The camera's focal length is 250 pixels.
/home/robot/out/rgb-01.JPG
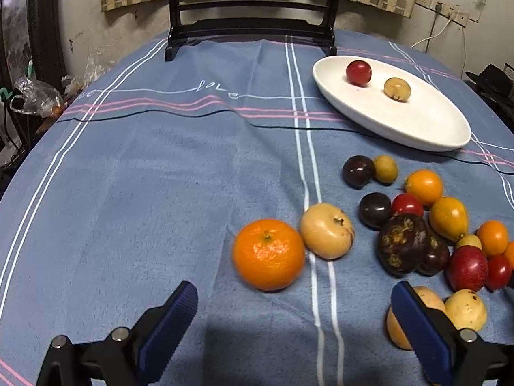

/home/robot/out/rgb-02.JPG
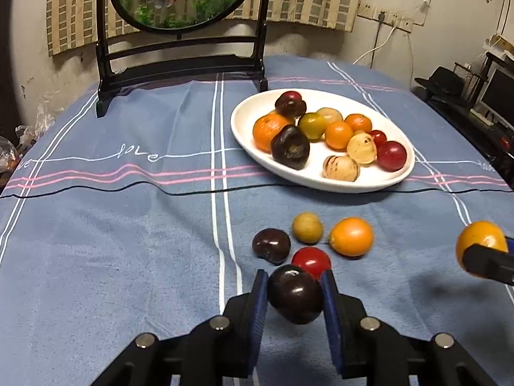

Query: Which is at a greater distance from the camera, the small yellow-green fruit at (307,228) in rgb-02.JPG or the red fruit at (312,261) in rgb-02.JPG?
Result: As for the small yellow-green fruit at (307,228) in rgb-02.JPG and the red fruit at (312,261) in rgb-02.JPG, the farther away is the small yellow-green fruit.
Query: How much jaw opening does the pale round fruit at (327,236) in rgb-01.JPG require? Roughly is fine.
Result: The width of the pale round fruit at (327,236) in rgb-01.JPG is 4 cm.
